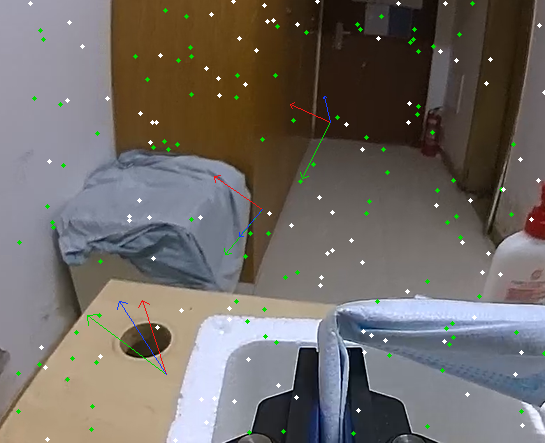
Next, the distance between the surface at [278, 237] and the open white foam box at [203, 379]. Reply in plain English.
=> Just about 2.1 meters.
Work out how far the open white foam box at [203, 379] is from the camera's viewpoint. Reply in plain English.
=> I'd say 0.2 meters.
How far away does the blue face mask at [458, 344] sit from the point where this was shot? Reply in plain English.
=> About 0.1 meters from the camera.
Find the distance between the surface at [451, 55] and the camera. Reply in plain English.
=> It's roughly 3.4 meters from the lens.
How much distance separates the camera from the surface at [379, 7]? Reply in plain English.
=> It's about 3.5 meters away.
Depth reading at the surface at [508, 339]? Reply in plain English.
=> Roughly 0.1 meters from the viewpoint.
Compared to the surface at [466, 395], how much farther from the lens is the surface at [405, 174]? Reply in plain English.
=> Estimated 3.1 meters.
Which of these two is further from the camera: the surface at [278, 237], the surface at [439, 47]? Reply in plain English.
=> The surface at [439, 47] is the farther one.
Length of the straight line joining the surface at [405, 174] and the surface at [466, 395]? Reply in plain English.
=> Roughly 3.2 meters in a straight line.
